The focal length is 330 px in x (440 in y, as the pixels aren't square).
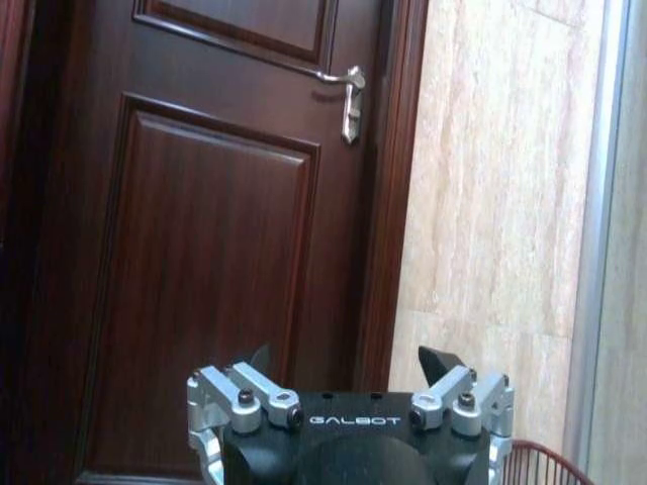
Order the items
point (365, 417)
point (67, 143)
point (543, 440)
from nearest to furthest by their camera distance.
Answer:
point (365, 417) < point (67, 143) < point (543, 440)

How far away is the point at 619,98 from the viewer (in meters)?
0.834

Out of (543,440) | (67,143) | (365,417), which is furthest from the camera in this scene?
(543,440)

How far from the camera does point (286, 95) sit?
2.604 ft

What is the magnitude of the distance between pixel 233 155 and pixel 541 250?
2.537ft

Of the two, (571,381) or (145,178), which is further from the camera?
(571,381)

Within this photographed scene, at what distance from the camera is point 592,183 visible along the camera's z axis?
2.776ft

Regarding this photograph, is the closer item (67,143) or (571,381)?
(67,143)

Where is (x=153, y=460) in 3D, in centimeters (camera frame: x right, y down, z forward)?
(-39.1, 35.6, 72.6)

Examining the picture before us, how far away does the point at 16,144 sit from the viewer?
59.4 centimetres

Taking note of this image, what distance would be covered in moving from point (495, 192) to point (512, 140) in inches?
4.27

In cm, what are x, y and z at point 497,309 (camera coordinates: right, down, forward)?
(40.5, 11.5, 79.1)

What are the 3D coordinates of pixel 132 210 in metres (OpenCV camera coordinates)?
(-0.429, -0.058, 0.717)

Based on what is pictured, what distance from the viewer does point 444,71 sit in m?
0.776

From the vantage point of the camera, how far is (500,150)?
80.4 cm

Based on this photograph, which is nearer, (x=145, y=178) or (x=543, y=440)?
(x=145, y=178)

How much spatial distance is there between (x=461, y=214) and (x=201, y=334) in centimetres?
63.7

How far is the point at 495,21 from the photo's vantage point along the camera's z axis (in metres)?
0.809

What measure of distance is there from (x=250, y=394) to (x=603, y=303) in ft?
3.190

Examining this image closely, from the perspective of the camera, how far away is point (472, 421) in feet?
0.408

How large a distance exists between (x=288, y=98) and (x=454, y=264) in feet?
1.614

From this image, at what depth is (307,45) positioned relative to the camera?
0.807 m

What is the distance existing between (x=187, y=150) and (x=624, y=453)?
1222mm
